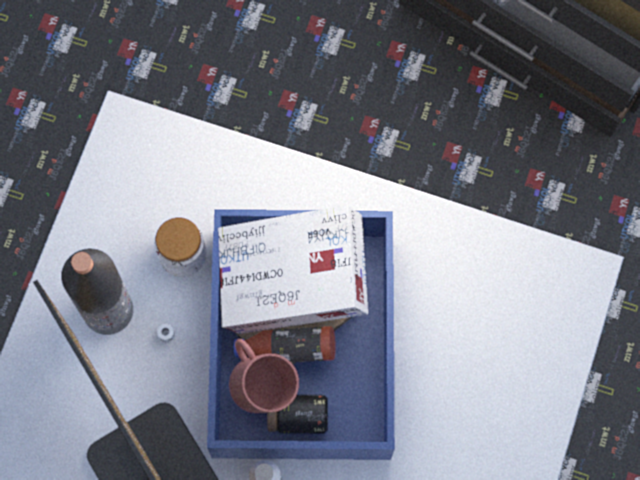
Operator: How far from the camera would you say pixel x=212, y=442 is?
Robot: approx. 8.0 ft
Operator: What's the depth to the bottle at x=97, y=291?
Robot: approx. 7.8 ft
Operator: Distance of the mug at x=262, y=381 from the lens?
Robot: approx. 8.2 ft
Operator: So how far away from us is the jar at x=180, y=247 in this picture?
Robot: approx. 8.3 ft
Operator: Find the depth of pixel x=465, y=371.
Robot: approx. 8.5 ft
